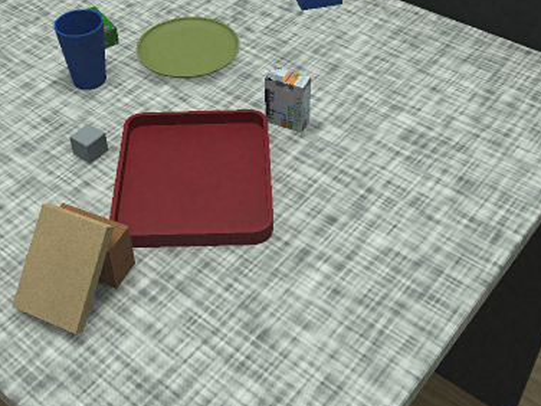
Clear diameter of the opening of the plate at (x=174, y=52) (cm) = 14.7
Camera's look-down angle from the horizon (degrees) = 47
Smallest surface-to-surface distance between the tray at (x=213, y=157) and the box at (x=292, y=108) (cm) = 0.7
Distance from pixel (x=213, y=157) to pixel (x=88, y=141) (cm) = 15.7
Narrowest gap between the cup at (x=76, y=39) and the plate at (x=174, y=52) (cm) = 5.2
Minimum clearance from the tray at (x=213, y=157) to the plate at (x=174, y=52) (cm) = 8.9
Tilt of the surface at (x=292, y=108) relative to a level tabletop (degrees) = 90
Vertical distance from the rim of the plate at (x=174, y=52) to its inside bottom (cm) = 0.9
